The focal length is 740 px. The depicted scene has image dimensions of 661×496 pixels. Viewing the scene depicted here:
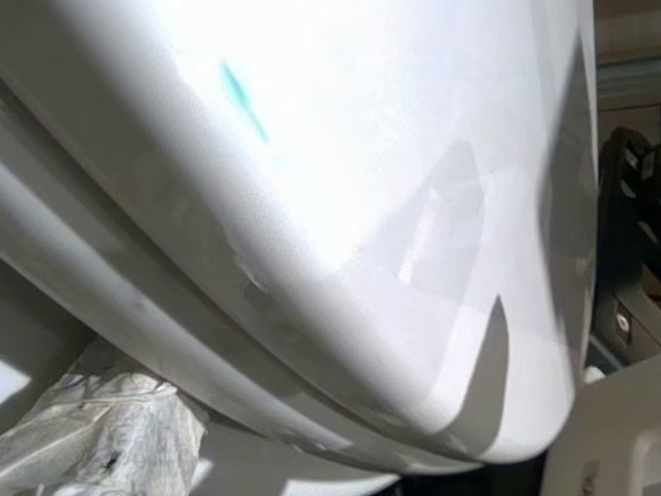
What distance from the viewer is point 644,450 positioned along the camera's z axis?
1.052ft

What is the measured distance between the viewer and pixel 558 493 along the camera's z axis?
33.9cm

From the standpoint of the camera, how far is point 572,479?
1.110ft

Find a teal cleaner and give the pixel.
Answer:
[243,101]

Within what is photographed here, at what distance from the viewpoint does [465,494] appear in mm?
423

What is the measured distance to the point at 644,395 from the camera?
343mm
